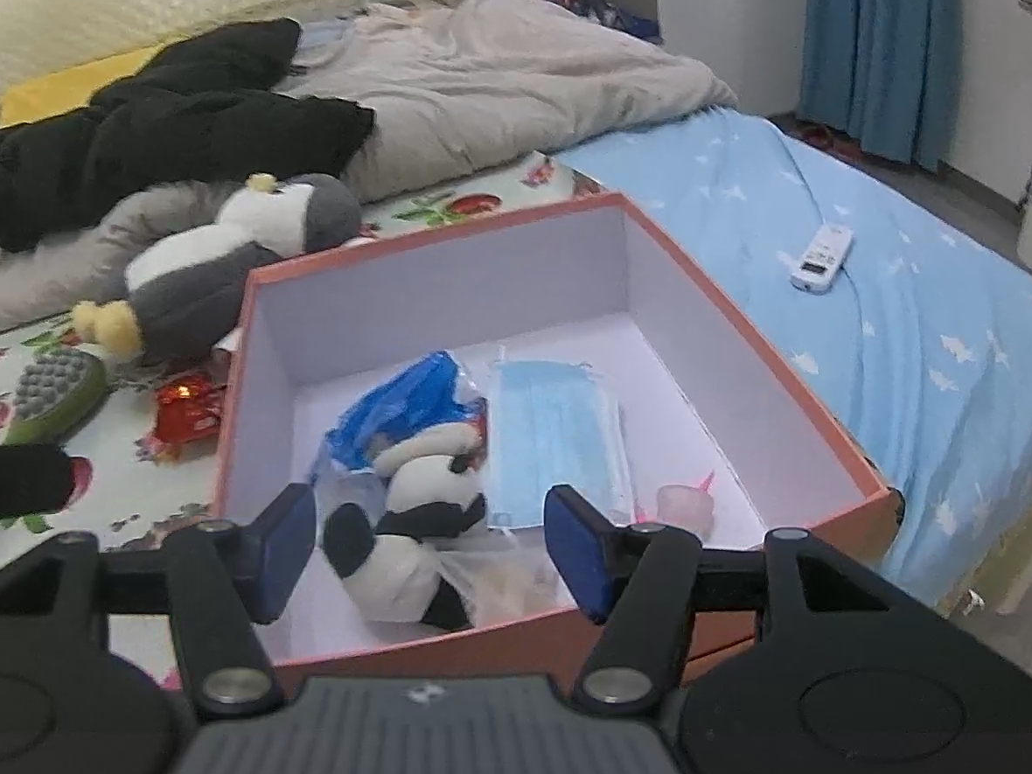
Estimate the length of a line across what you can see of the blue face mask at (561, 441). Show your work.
Real span ≈ 9.1 cm
Endpoints: (489, 445), (622, 439)
Span in pixels = √((622 - 489)² + (445 - 439)²) = 133 px
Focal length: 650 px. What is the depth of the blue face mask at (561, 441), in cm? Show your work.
Depth = focal length × real span / span in pixels = 650 × 9.1 / 133 = 44.5 cm
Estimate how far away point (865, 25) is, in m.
1.69
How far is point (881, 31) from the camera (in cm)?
159.4
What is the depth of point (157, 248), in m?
0.60
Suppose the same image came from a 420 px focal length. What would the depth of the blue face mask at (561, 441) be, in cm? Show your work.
Depth = focal length × real span / span in pixels = 420 × 9.1 / 133 = 28.7 cm
